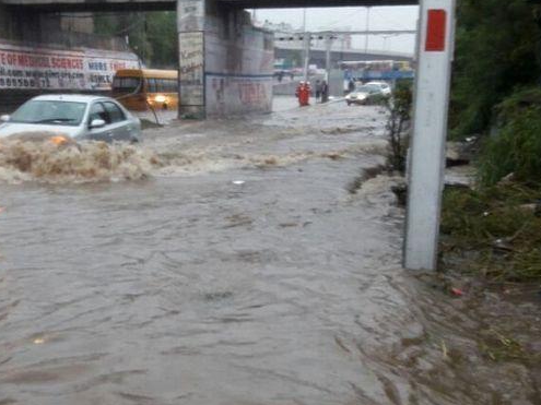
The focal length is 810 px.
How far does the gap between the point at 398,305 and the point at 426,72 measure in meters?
1.92

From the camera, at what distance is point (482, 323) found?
18.8ft

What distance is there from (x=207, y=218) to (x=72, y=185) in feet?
10.4

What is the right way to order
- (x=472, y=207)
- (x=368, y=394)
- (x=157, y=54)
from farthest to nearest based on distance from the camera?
(x=157, y=54) → (x=472, y=207) → (x=368, y=394)

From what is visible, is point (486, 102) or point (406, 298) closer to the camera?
point (406, 298)

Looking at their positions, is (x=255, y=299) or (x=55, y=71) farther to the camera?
(x=55, y=71)

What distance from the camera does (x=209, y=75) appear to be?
34702mm

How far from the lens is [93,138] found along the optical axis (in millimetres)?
13281

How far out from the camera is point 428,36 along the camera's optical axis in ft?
21.8

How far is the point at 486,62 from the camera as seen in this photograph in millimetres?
18250

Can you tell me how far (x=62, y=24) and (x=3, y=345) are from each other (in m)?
40.3

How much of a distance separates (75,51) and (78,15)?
3.93 metres

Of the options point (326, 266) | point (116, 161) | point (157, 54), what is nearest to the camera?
point (326, 266)

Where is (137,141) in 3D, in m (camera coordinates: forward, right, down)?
(15.50, -2.55, -1.17)

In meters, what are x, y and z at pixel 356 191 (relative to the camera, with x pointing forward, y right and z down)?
(12.44, 1.29, -0.16)

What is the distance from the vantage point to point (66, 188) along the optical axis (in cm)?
1165

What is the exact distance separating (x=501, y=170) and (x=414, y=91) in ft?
12.8

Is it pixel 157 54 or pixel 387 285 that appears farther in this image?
pixel 157 54

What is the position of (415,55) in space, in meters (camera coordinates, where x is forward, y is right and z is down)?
(6.65, 1.15, -1.17)

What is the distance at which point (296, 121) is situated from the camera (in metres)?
34.3

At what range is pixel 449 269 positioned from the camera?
23.6 feet

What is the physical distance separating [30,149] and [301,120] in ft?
76.5

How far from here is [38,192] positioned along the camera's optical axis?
1118 cm
